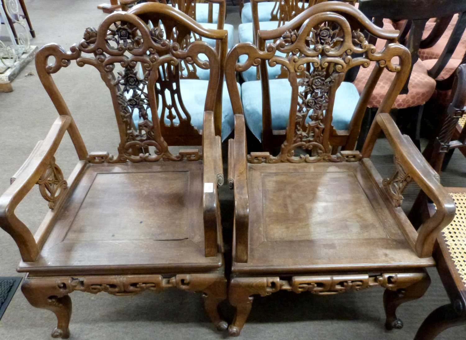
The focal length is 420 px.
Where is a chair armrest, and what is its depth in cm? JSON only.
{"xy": [239, 188], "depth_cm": 111.1}
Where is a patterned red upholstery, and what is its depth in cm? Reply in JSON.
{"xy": [414, 86], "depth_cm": 176.2}
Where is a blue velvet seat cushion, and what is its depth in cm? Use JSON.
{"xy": [285, 101], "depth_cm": 166.5}
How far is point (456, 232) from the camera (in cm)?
125.8
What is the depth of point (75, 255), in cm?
117.8
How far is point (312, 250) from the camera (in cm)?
119.7
